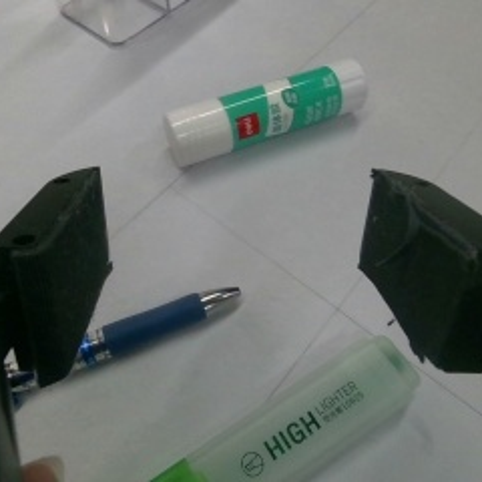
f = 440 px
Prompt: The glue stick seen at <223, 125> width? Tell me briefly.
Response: The span of the glue stick seen at <223, 125> from edge to edge is 2.3 centimeters.

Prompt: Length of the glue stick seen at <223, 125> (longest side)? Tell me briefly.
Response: Measured end to end, the glue stick seen at <223, 125> is approximately 9.6 centimeters.

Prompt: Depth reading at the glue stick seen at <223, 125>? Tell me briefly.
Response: In camera coordinates, the glue stick seen at <223, 125> has a depth of 19.4 centimeters.

